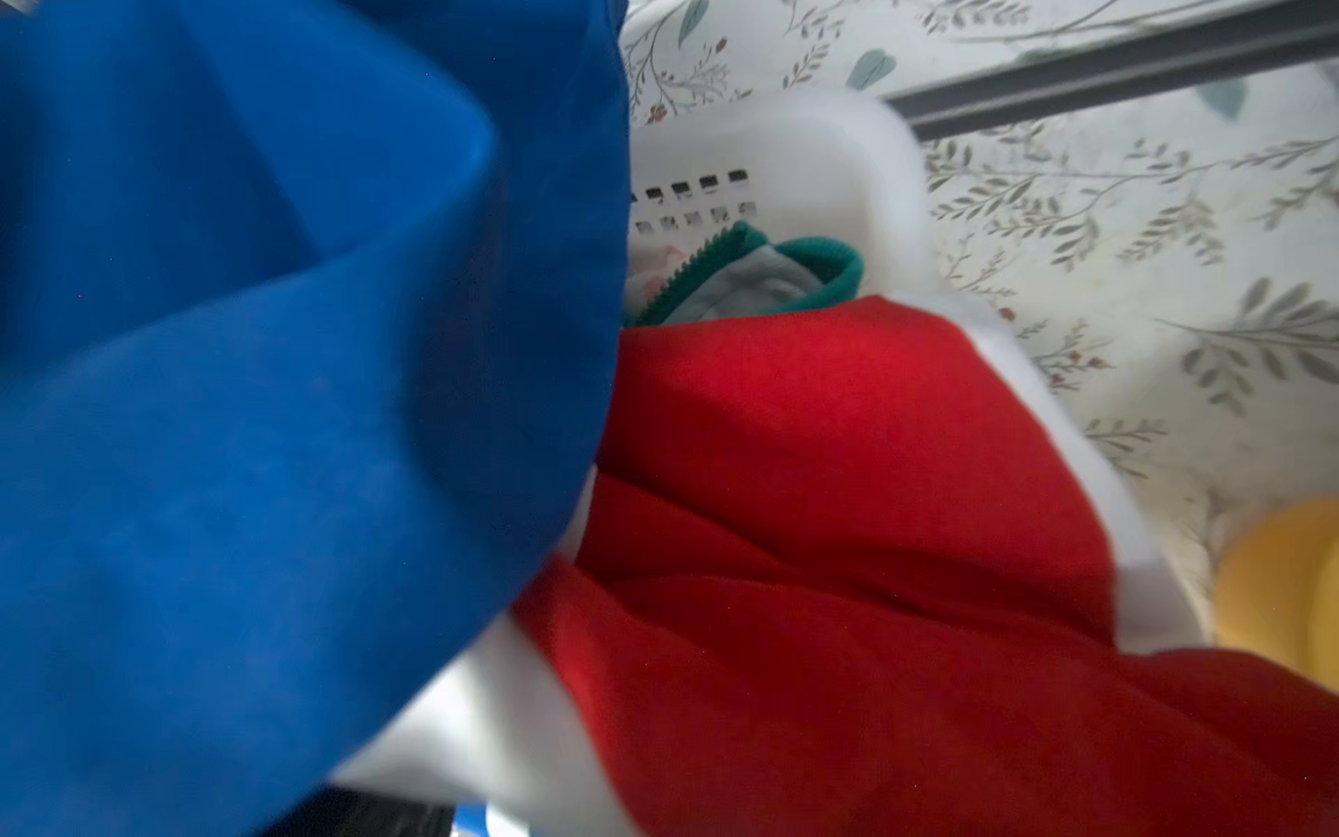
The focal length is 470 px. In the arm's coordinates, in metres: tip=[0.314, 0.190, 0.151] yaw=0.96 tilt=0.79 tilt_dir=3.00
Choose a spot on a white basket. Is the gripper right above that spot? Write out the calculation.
White basket: at (796, 144)
Going straight down, the gripper lands at: (777, 592)
Error right in the picture ~ 0.032 m
Error up in the picture ~ 0.132 m
Picture right, in the arm's axes = (cos(yaw), sin(yaw)) = (cos(0.96), sin(0.96)) = (0.574, 0.819)
Picture up, in the arm's axes = (-sin(yaw), cos(yaw)) = (-0.819, 0.574)
Move = error right * picture right + error up * picture up = 0.032 * (0.574, 0.819) + 0.132 * (-0.819, 0.574) = (-0.090, 0.102) m
Target = tip + move = (0.314, 0.190) + (-0.090, 0.102) = (0.224, 0.292) m
Length of the move = sqrt((-0.090)**2 + 0.102**2) = 0.136 m
Lined up (within 0.02 m)? 0.136 >= 0.02, so no
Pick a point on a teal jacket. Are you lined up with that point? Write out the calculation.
Teal jacket: at (796, 265)
Going straight down, the gripper lands at: (777, 592)
Error right in the picture ~ 0.029 m
Error up in the picture ~ 0.100 m
Picture right, in the arm's axes = (cos(yaw), sin(yaw)) = (cos(0.96), sin(0.96)) = (0.574, 0.819)
Picture up, in the arm's axes = (-sin(yaw), cos(yaw)) = (-0.819, 0.574)
Move = error right * picture right + error up * picture up = 0.029 * (0.574, 0.819) + 0.100 * (-0.819, 0.574) = (-0.065, 0.081) m
Target = tip + move = (0.314, 0.190) + (-0.065, 0.081) = (0.249, 0.271) m
Length of the move = sqrt((-0.065)**2 + 0.081**2) = 0.104 m
Lined up (within 0.02 m)? 0.104 >= 0.02, so no
